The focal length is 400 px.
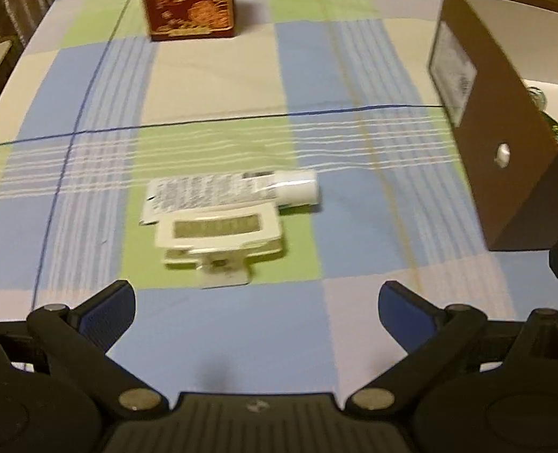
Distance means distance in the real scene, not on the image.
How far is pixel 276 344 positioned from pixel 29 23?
167.4 centimetres

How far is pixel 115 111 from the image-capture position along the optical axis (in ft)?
1.260

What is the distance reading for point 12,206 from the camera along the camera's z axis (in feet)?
1.046

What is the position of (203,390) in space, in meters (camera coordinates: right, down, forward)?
(-0.048, 0.109, 0.244)

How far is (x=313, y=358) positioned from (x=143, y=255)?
15.0cm

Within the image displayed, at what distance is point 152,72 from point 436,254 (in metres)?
0.355

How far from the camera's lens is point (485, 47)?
0.902 feet

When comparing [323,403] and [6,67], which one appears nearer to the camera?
[323,403]

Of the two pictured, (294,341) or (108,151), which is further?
(108,151)

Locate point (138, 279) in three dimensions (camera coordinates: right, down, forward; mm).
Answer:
(-105, 41, 287)

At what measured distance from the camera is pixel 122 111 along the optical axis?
1.260 ft

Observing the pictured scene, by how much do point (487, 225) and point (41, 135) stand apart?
0.443m

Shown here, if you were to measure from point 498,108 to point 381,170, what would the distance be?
4.65 inches

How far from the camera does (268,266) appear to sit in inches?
11.59

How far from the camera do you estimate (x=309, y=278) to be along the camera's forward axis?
28.9cm

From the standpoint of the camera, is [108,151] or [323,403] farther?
[108,151]

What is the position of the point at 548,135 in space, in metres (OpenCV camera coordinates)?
(0.171, -0.052, 0.205)

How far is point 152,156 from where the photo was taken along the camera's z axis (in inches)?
13.89

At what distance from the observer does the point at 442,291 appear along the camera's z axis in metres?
0.282

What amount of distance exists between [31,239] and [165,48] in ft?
0.931

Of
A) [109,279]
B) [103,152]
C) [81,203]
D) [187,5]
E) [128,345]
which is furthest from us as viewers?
[187,5]

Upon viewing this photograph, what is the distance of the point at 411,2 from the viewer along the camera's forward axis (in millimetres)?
517

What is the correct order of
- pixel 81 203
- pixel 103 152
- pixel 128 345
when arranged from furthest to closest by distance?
1. pixel 103 152
2. pixel 81 203
3. pixel 128 345
